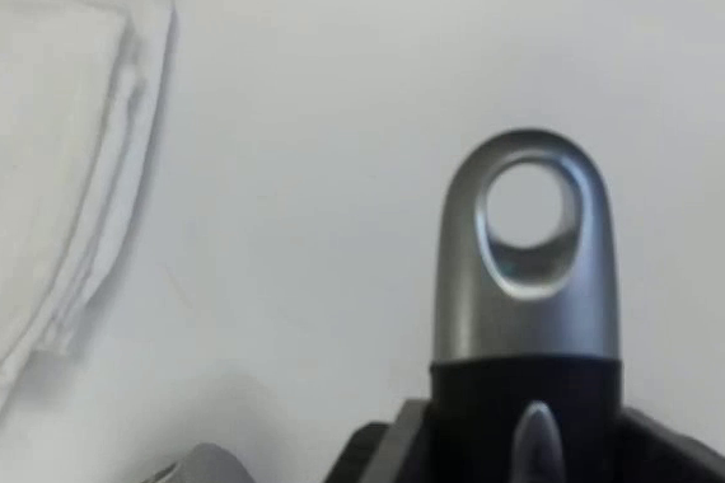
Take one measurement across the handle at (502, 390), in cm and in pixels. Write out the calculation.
Physical size: about 3.1 cm
Edge pixels: (432, 388), (620, 395)
Size in pixels = sqrt((620 - 432)^2 + (395 - 388)^2) = 188 px
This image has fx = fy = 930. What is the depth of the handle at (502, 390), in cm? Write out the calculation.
Depth = focal length * physical size / size in pixels = 930 * 3.1 / 188 = 15.3 cm
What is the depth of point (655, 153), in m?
0.329
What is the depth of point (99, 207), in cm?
34.3
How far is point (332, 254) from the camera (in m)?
0.354
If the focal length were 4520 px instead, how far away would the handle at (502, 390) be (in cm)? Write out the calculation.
Depth = focal length * physical size / size in pixels = 4520 * 3.1 / 188 = 74.5 cm
